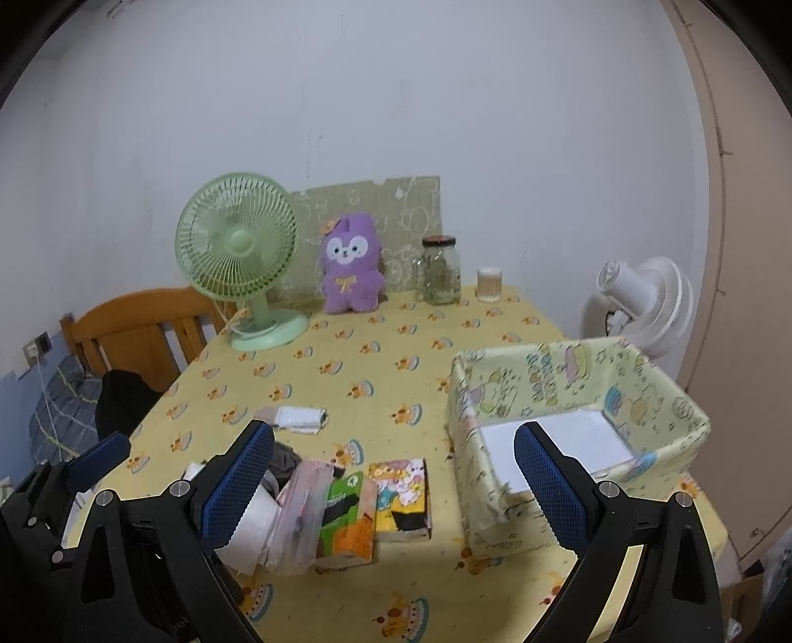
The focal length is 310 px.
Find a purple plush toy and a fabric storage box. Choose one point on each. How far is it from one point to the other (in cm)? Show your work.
Purple plush toy: pixel (349, 265), depth ≈ 61.5 cm
Fabric storage box: pixel (584, 381), depth ≈ 27.0 cm
Difference across the image ≈ 34.9 cm
Depth difference = 61.5 - 27.0 = 34.5 cm
Total distance = sqrt(difference across the image^2 + depth difference^2) = sqrt(34.9^2 + 34.5^2) = 49.1 cm
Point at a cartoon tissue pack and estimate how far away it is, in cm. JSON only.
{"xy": [401, 495], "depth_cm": 22.4}
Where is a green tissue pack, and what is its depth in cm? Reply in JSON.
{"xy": [347, 517], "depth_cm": 18.7}
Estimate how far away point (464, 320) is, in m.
0.562
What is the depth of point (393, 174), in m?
0.626
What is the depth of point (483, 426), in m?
0.291
